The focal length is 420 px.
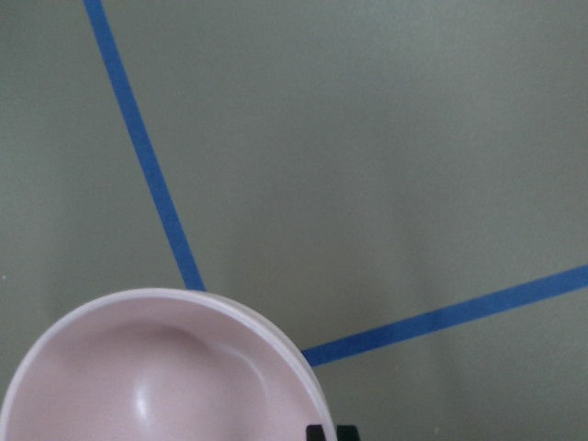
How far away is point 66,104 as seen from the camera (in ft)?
0.785

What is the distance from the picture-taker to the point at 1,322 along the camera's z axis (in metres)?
0.249

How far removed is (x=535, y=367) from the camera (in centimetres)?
20.4

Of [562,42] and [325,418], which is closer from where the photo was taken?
[325,418]

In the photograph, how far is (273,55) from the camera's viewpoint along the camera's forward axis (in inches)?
8.67

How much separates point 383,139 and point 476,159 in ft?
0.150

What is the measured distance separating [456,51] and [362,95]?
0.049 metres

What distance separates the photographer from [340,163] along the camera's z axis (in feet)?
0.709

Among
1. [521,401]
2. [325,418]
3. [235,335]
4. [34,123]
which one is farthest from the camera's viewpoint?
[34,123]

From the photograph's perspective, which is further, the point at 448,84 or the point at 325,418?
the point at 448,84

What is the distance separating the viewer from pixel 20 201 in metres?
0.245

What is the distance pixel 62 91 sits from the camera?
0.240 meters

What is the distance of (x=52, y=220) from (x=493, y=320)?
24.3 cm

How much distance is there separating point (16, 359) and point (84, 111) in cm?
15.2

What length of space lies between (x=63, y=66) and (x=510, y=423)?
0.302 meters

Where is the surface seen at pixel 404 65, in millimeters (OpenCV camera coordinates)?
(55, -76, 210)

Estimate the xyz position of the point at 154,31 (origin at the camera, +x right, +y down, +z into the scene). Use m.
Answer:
(-0.076, -0.102, 0.231)

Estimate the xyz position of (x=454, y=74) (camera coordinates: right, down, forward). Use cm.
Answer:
(7.8, -7.0, 20.6)

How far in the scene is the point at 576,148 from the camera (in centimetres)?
19.9

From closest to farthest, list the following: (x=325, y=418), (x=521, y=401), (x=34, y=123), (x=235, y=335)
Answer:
(x=325, y=418), (x=235, y=335), (x=521, y=401), (x=34, y=123)

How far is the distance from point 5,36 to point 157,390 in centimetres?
22.0

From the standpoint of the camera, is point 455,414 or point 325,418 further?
point 455,414

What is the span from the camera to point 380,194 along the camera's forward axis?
0.213 meters
